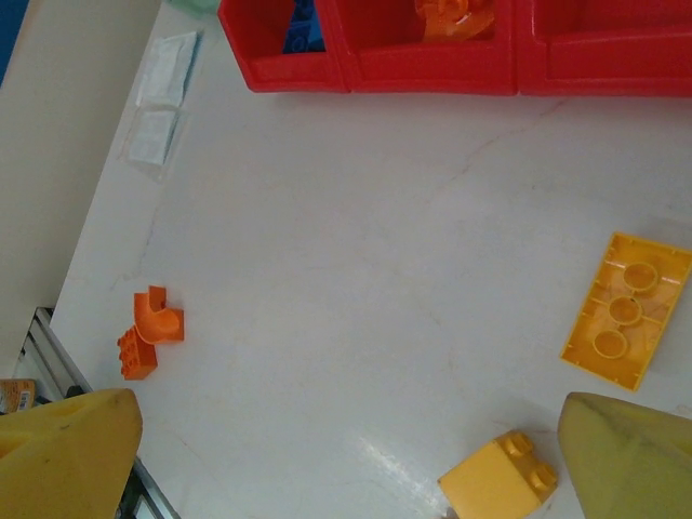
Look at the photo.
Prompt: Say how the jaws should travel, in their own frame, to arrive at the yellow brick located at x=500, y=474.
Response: You'd move 69mm right, 102mm down and 60mm forward.

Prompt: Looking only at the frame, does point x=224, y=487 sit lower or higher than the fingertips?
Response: In the frame, point x=224, y=487 appears lower than the fingertips.

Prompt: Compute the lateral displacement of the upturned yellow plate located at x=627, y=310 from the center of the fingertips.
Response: My estimate is 122mm right.

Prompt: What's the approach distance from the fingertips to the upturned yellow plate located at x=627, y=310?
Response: About 87mm along the axis.

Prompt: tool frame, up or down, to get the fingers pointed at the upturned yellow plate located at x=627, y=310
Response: It's down in the gripper's frame.

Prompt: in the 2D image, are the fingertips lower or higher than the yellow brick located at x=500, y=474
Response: In the 2D image, the fingertips appear higher than the yellow brick located at x=500, y=474.

